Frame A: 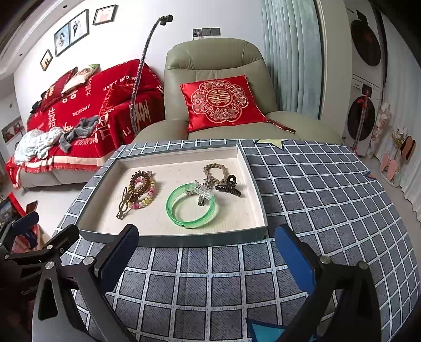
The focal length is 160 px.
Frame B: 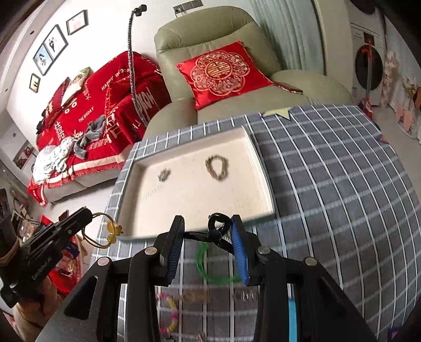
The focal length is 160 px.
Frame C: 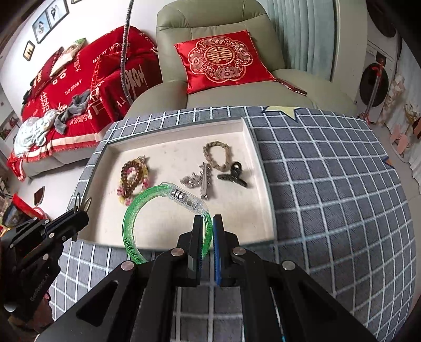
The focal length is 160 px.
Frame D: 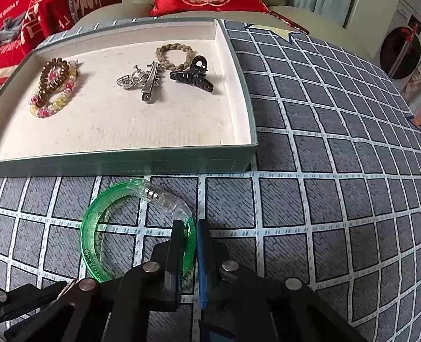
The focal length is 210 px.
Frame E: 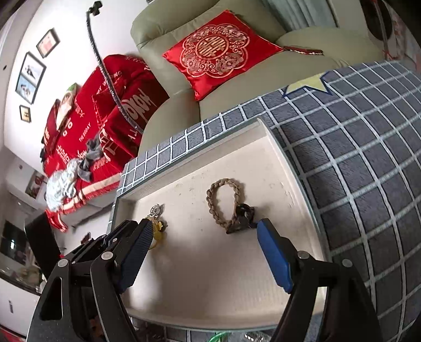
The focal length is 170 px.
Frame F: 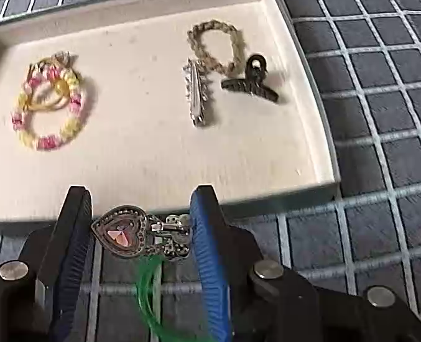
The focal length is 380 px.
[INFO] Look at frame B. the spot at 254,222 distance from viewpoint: 21.7 cm
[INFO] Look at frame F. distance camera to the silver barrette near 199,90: 28.2 cm
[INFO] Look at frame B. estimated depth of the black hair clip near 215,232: 12.1 cm
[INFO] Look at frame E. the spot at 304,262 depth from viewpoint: 6.5 cm
